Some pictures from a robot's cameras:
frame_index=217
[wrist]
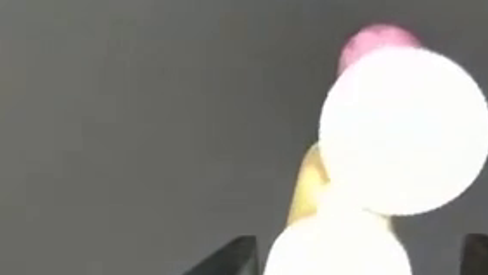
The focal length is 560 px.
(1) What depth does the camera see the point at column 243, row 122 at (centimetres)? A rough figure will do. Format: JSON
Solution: {"value_cm": 16}
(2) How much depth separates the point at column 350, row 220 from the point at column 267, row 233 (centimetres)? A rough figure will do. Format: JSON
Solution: {"value_cm": 7}
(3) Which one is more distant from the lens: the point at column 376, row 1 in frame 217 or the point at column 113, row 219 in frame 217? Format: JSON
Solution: {"value": "point at column 113, row 219 in frame 217"}
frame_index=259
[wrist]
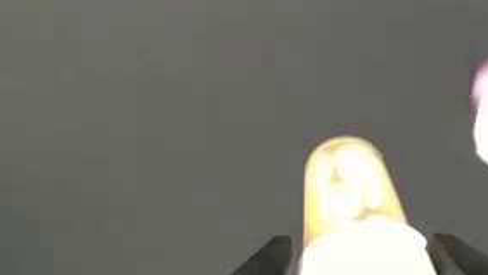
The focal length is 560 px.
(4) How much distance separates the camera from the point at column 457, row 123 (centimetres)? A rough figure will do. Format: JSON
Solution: {"value_cm": 25}
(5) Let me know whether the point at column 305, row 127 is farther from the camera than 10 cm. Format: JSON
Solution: {"value": true}
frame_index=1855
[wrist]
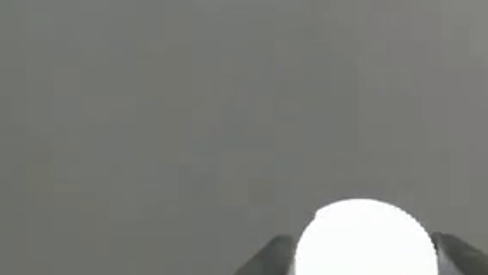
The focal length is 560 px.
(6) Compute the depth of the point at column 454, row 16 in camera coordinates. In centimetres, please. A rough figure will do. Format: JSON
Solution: {"value_cm": 27}
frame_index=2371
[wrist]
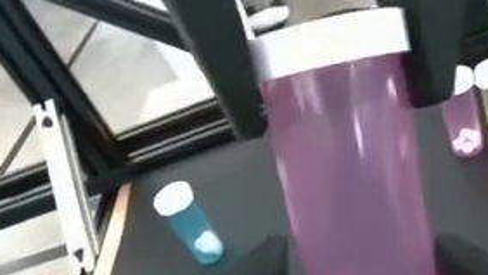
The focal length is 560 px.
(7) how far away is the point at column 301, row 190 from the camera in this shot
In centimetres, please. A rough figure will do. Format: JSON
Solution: {"value_cm": 9}
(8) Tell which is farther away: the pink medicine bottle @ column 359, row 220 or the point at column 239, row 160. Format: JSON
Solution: {"value": "point at column 239, row 160"}
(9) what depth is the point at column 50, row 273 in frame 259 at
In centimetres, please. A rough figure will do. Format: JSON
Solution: {"value_cm": 35}
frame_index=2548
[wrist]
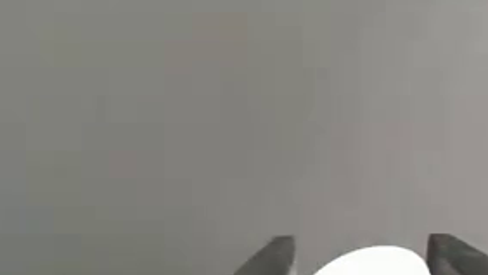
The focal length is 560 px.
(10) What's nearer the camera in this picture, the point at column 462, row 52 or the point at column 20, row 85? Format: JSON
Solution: {"value": "point at column 20, row 85"}
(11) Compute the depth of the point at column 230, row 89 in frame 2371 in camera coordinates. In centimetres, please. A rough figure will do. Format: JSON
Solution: {"value_cm": 8}
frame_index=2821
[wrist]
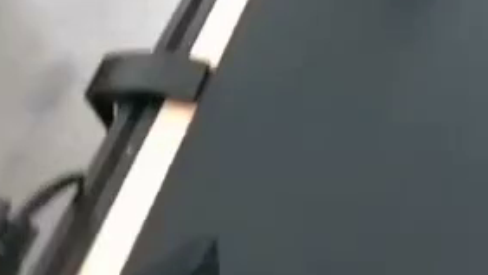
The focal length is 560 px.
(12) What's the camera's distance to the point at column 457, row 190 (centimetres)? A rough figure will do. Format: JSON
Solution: {"value_cm": 22}
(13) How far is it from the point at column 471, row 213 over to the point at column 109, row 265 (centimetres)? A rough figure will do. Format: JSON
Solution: {"value_cm": 14}
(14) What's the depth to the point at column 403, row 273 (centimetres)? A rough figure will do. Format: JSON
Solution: {"value_cm": 20}
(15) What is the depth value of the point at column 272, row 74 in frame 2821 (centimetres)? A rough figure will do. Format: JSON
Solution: {"value_cm": 27}
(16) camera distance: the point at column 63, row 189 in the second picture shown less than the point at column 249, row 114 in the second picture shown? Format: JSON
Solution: {"value": false}
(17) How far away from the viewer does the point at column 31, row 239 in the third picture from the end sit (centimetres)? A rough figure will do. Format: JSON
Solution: {"value_cm": 55}
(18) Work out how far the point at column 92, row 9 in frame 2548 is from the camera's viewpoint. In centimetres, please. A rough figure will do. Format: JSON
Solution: {"value_cm": 21}
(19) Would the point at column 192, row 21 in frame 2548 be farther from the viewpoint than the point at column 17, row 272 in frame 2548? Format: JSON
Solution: {"value": true}
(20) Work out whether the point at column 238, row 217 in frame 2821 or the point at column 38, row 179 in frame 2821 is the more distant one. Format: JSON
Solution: {"value": "point at column 38, row 179 in frame 2821"}
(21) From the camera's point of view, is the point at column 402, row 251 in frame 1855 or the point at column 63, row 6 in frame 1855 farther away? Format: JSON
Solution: {"value": "point at column 63, row 6 in frame 1855"}
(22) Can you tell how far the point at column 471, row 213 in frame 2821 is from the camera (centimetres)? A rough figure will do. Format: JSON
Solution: {"value_cm": 21}
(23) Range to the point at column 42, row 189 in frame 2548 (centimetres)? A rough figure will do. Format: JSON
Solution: {"value_cm": 19}
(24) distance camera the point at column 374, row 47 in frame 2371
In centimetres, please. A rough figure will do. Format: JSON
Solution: {"value_cm": 8}
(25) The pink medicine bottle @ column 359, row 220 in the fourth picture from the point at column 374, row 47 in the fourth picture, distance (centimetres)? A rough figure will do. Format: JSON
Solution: {"value_cm": 3}
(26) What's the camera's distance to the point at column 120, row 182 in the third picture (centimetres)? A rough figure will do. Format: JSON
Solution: {"value_cm": 26}
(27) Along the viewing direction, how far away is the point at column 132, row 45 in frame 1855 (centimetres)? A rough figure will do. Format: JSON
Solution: {"value_cm": 29}
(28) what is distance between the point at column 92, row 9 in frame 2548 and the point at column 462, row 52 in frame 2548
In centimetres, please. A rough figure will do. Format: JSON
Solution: {"value_cm": 15}
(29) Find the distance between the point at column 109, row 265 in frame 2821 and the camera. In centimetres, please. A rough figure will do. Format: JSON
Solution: {"value_cm": 23}
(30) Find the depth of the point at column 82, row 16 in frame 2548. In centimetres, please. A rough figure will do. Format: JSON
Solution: {"value_cm": 20}
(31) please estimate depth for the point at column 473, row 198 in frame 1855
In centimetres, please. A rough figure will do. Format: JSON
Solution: {"value_cm": 23}
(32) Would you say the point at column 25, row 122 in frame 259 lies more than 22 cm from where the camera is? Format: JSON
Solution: {"value": true}
